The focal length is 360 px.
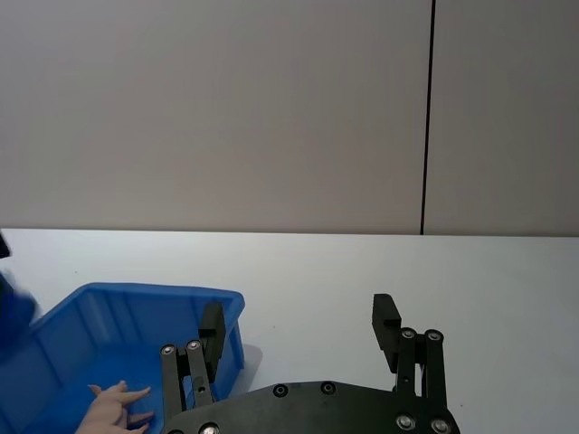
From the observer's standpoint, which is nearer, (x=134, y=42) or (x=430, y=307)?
(x=430, y=307)

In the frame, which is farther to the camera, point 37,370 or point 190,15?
point 190,15

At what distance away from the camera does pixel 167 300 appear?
0.339 metres

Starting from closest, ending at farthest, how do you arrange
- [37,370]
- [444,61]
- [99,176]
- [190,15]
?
[37,370] → [444,61] → [190,15] → [99,176]

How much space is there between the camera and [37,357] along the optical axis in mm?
303

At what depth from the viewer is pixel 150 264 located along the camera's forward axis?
52.9 cm

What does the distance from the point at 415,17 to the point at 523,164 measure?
9.20 inches

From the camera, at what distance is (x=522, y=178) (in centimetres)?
47.2

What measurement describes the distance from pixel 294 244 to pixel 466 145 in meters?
0.273

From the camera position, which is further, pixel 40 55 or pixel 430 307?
pixel 40 55

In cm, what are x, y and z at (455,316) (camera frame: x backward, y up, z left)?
(-37.1, -10.3, -17.6)

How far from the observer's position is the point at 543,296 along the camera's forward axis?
0.384m

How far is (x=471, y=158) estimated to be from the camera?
47.5cm

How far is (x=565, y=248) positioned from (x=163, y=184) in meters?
0.590

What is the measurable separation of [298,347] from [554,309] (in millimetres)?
266

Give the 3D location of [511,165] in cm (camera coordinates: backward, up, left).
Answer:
(-46.7, 7.0, -29.6)

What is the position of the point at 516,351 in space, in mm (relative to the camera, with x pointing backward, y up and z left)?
(-323, -122, -209)

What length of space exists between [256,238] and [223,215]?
0.075 metres

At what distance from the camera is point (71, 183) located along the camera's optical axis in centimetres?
63.0

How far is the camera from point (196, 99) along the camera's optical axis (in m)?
0.519

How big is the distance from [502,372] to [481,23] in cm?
37.5

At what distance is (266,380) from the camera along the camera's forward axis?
12.63 inches

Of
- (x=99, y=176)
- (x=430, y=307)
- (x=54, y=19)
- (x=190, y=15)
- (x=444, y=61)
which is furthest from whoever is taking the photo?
(x=99, y=176)
